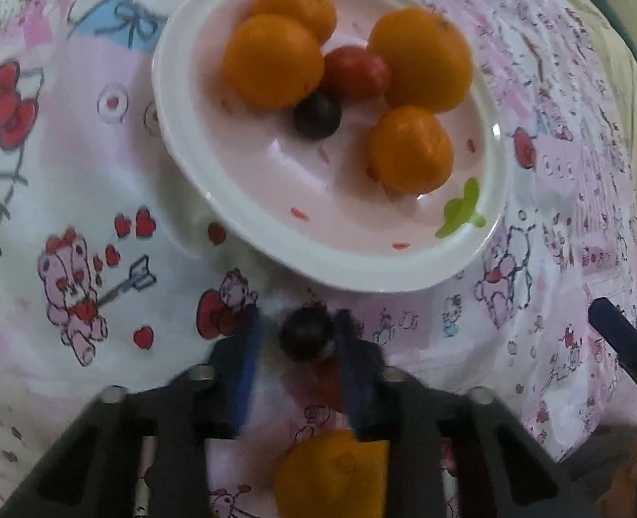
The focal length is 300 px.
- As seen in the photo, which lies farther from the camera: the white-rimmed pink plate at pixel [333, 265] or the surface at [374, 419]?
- The white-rimmed pink plate at pixel [333, 265]
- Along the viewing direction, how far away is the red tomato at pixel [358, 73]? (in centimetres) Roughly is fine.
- Approx. 12 centimetres
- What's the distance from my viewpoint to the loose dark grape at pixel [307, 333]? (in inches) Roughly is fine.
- Approx. 4 inches
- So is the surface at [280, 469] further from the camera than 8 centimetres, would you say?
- Yes
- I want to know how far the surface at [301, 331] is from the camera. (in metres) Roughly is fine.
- Approx. 0.11 metres
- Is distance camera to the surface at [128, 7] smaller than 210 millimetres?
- Yes
